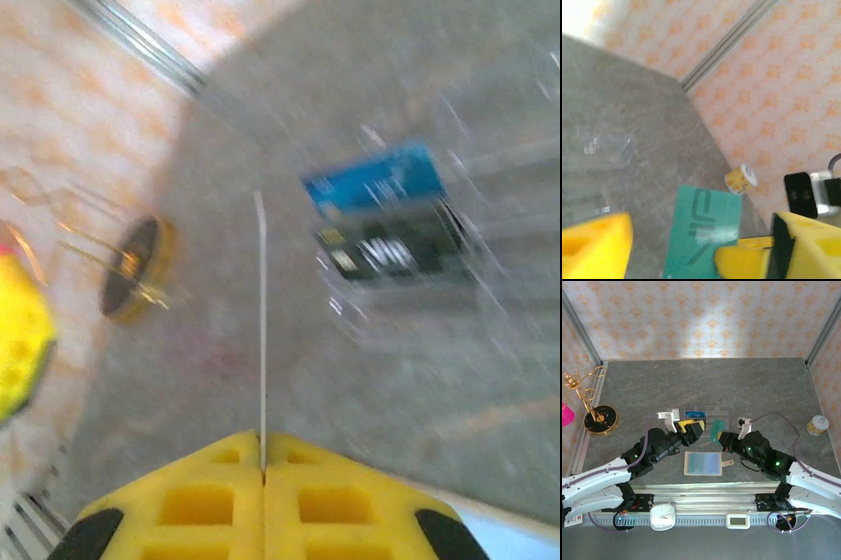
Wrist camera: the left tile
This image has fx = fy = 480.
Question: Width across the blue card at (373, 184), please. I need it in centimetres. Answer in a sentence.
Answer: The blue card at (373, 184) has a width of 2.8 centimetres.

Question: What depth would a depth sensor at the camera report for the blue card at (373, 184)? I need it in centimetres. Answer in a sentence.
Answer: The range from the camera to the blue card at (373, 184) is 26.6 centimetres.

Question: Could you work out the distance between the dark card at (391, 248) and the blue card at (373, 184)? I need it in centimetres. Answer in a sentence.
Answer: A straight line from the dark card at (391, 248) to the blue card at (373, 184) would be 3.8 centimetres long.

